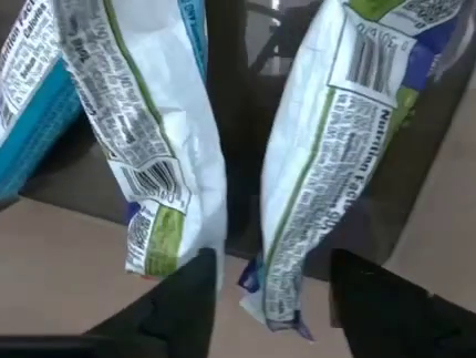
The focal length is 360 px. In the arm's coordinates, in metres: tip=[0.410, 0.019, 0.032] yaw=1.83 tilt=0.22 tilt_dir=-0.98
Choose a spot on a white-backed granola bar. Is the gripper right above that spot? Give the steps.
White-backed granola bar: pixel (311, 176)
Spot straight below the gripper: (276, 263)
Error right in the picture ≈ 0.007 m
Error up in the picture ≈ 0.028 m
Picture right, in the arm's axes = (cos(yaw), sin(yaw)) = (cos(1.83), sin(1.83)) = (-0.256, 0.967)
Picture up, in the arm's axes = (-sin(yaw), cos(yaw)) = (-0.967, -0.256)
Move = error right × picture right + error up × picture up = 0.007 × (-0.256, 0.967) + 0.028 × (-0.967, -0.256) = (-0.029, 0.000) m
Goal = tip + move = (0.410, 0.019) + (-0.029, 0.000) = (0.381, 0.019) m
Length of the move = √((-0.029)² + 0.000²) = 0.029 m
Lined up (within 0.02 m)? 0.029 ≥ 0.02, so no
